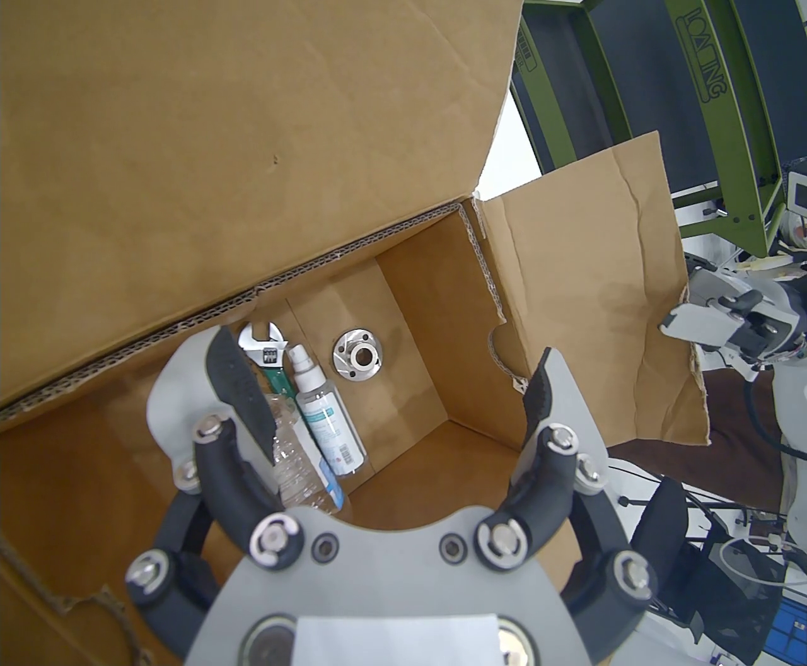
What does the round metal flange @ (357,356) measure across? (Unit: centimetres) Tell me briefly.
The real width of the round metal flange @ (357,356) is roughly 5.5 centimetres.

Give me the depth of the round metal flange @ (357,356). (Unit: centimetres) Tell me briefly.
The round metal flange @ (357,356) sits 31.7 centimetres from the camera.

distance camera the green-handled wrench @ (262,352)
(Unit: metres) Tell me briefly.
The range from the camera to the green-handled wrench @ (262,352) is 0.274 metres.

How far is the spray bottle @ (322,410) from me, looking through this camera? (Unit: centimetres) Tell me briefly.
The spray bottle @ (322,410) is at a depth of 28.2 centimetres.

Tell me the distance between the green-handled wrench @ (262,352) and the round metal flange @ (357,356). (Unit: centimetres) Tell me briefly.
The green-handled wrench @ (262,352) and the round metal flange @ (357,356) are 9.3 centimetres apart.

